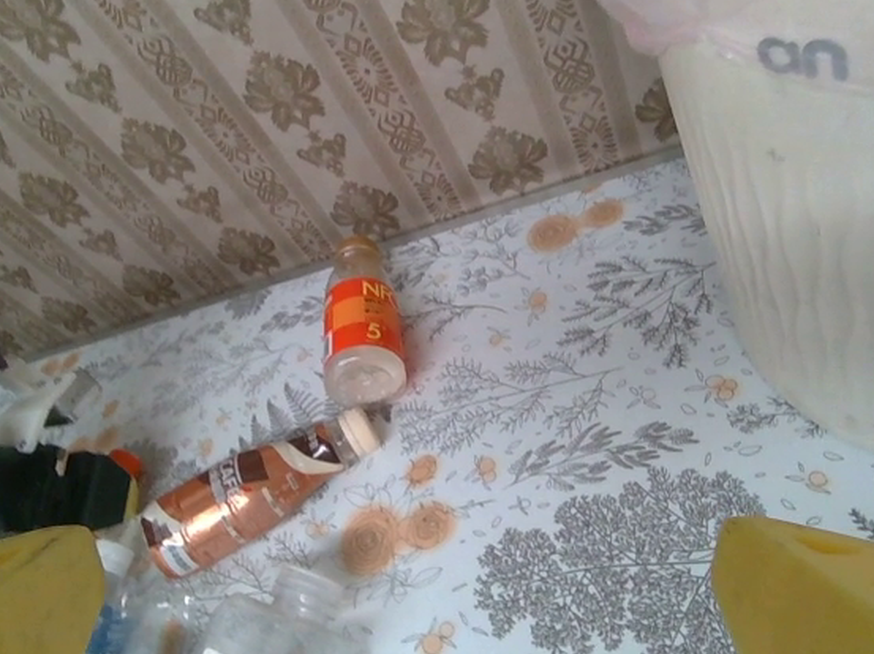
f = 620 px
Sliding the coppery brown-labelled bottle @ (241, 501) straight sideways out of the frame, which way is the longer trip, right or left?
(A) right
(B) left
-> (A)
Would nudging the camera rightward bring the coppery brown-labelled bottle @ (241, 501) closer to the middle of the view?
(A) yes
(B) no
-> (B)
